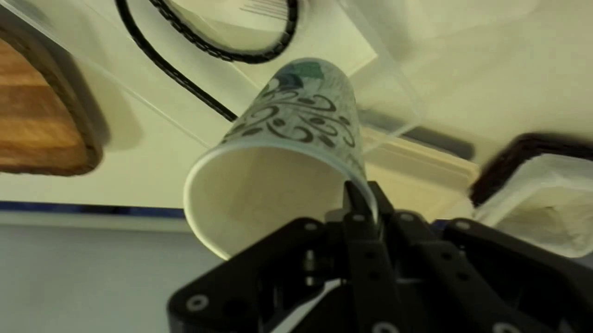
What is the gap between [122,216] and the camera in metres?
0.68

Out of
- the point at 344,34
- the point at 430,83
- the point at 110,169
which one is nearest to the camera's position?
the point at 344,34

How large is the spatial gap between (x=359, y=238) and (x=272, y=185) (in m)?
0.12

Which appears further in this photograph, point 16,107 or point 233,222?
point 16,107

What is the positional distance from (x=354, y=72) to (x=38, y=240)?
702 millimetres

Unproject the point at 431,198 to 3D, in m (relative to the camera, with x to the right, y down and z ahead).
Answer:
(0.178, 0.041, 0.455)

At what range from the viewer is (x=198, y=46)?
374 mm

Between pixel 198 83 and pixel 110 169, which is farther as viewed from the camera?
pixel 110 169

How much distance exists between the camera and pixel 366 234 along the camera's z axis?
0.382ft

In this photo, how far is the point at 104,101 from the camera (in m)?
0.46

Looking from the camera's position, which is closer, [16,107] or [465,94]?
[465,94]

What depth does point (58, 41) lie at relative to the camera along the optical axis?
1.268 ft

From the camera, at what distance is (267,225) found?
0.660 feet

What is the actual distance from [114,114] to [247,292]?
1.530ft

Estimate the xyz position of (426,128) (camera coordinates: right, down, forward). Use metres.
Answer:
(0.174, -0.053, 0.459)

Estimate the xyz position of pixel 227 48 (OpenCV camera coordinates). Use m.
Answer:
(-0.079, -0.134, 0.382)

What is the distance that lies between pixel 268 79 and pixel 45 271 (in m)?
0.59

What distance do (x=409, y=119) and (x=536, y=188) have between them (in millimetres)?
173

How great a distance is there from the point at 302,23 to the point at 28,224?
0.70 m

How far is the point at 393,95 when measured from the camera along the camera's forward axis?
0.42 meters

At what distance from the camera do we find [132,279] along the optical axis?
65.0cm

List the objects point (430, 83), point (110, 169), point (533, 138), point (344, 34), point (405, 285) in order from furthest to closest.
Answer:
1. point (110, 169)
2. point (533, 138)
3. point (430, 83)
4. point (344, 34)
5. point (405, 285)

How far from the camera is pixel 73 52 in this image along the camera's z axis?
39.9 centimetres
